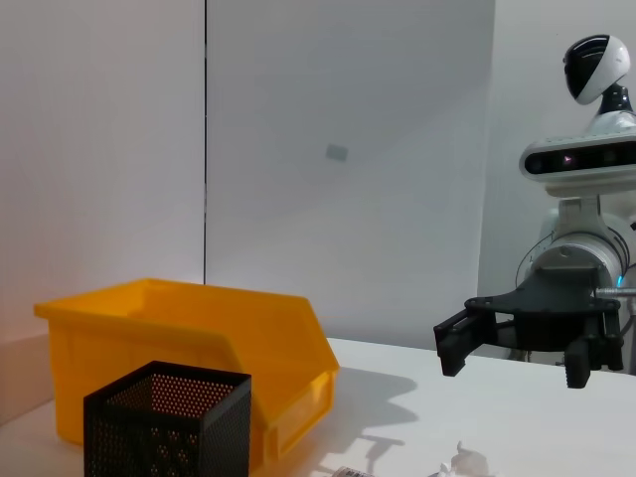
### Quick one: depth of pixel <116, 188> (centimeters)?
69.1 cm

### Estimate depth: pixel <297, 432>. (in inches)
18.6 in

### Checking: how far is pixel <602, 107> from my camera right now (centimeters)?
192.2 cm

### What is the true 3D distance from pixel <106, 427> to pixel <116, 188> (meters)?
0.409 m

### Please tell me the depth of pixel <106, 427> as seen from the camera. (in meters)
0.332 m

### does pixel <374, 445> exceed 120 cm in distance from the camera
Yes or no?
no

